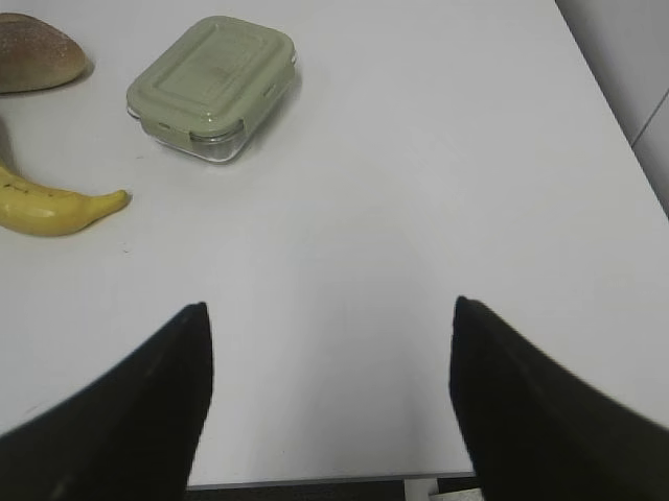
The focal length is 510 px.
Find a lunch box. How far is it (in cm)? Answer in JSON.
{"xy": [211, 86], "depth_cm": 42.0}
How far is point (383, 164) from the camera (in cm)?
45.2
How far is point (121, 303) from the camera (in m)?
0.375
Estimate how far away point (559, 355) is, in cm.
35.4
